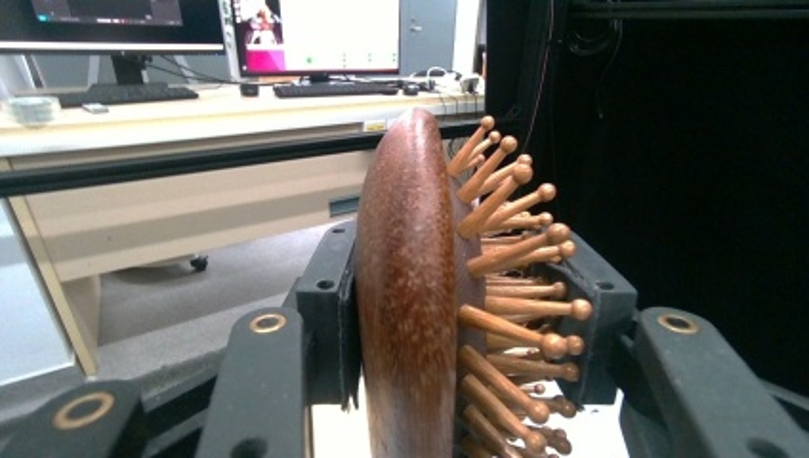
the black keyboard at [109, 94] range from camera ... 1226 mm
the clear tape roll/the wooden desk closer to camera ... the clear tape roll
